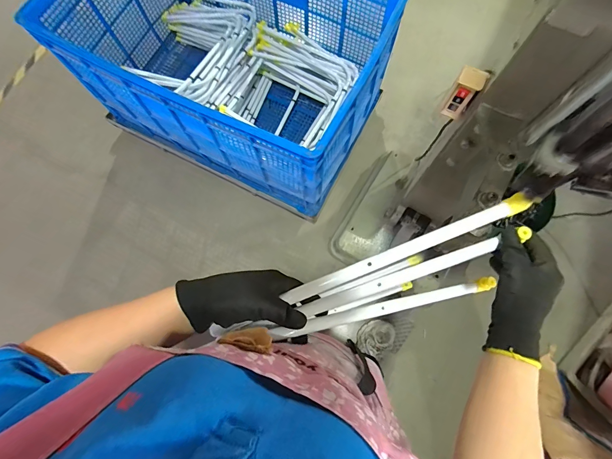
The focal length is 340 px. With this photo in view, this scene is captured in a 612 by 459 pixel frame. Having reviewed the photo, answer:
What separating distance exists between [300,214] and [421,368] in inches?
30.81

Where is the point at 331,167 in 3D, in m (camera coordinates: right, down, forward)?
(0.089, -0.217, 1.162)

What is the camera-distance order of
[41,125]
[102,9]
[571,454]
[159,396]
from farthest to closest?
[41,125] → [102,9] → [571,454] → [159,396]

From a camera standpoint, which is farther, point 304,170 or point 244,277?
point 304,170

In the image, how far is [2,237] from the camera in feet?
4.942

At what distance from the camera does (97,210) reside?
151.0 cm

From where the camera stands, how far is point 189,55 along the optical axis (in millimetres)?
1639

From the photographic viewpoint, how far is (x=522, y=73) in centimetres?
51.8

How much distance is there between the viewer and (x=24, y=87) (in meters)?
1.602

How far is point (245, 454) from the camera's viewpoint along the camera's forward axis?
0.622 ft

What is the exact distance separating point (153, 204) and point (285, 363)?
138.2 centimetres

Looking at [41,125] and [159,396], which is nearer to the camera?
[159,396]

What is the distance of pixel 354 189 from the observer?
1.498m

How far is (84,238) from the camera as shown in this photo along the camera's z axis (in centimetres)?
153.5

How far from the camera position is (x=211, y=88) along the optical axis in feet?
4.066

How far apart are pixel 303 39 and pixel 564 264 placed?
1.414 meters

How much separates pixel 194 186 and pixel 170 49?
26.46 inches

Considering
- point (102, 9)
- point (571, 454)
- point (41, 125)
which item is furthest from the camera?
point (41, 125)

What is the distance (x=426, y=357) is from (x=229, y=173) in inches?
42.71

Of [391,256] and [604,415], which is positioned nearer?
[391,256]

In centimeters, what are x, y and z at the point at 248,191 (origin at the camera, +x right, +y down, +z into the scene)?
(-25.1, -16.5, 145.3)

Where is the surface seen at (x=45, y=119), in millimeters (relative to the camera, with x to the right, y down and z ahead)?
(-1256, -532, 1610)

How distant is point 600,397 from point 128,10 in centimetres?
228.5
